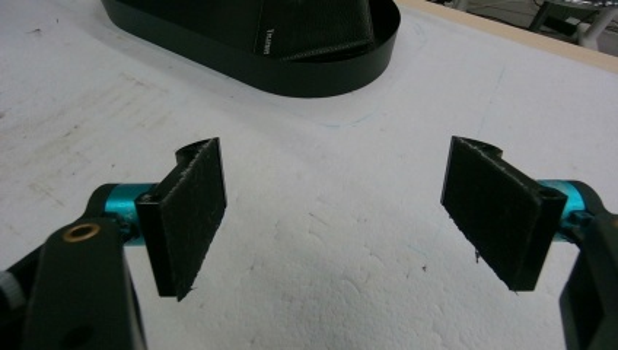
Input: which one is more distant the white sheet at pixel column 328, row 219 or the tray at pixel column 321, row 69
Output: the tray
Input: What is the depth value of the spot at column 509, row 239?
Output: 81 mm
Input: Which is further off, the spot at column 194, row 22 or the spot at column 196, row 48?
Output: the spot at column 194, row 22
